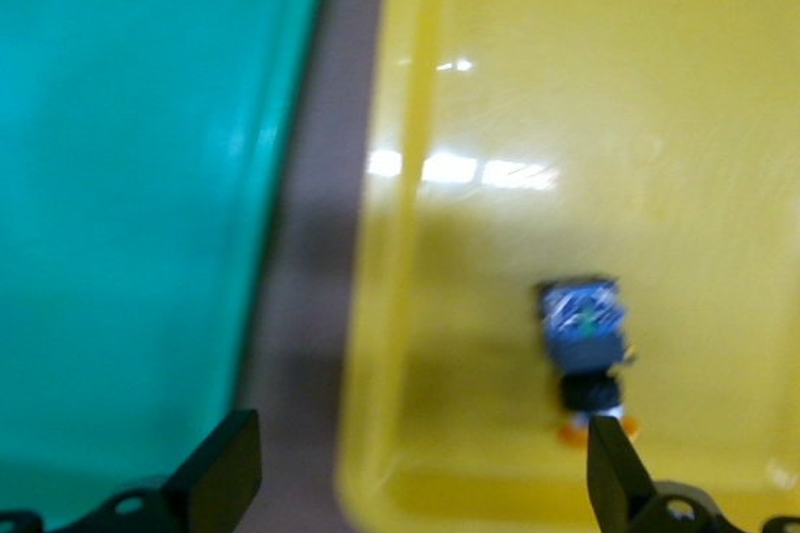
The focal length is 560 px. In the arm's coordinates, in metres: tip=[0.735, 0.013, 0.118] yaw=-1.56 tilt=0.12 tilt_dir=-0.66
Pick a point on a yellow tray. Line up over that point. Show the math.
Yellow tray: at (693, 94)
Going straight down, the gripper lands at: (424, 342)
Error right in the image ≈ 0.137 m
Error up in the image ≈ 0.122 m
Image right, in the arm's axes = (cos(yaw), sin(yaw)) = (cos(-1.56), sin(-1.56)) = (0.011, -1.000)
Image up, in the arm's axes = (-sin(yaw), cos(yaw)) = (1.000, 0.011)
Move = error right × image right + error up × image up = 0.137 × (0.011, -1.000) + 0.122 × (1.000, 0.011) = (0.124, -0.136) m
New position = tip + move = (0.735, 0.013) + (0.124, -0.136) = (0.859, -0.123) m
Length of the move = √(0.124² + (-0.136)²) = 0.184 m
Lined up to begin with (within 0.02 m)? 0.184 ≥ 0.02, so no
